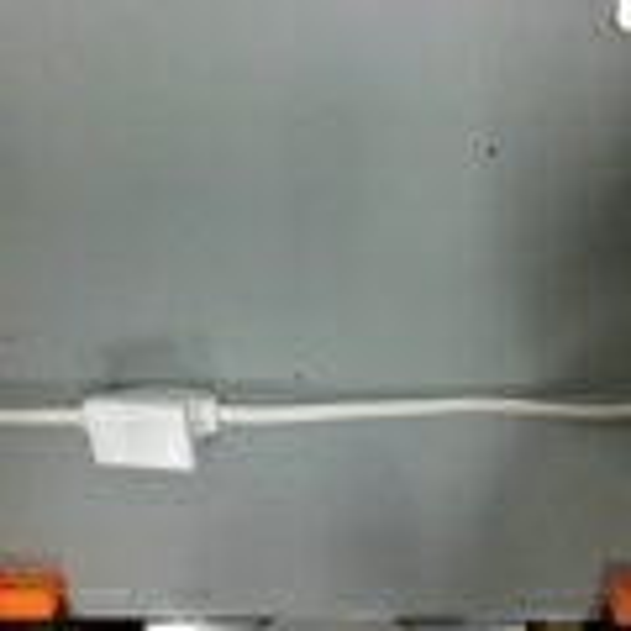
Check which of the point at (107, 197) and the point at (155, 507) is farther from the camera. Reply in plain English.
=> The point at (155, 507) is farther.
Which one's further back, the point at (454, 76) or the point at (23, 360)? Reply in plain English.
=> The point at (23, 360) is the farther one.
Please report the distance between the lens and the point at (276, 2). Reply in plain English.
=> Looks like 28.7 centimetres.
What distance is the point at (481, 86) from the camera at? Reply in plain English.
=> That's 29.7 centimetres.
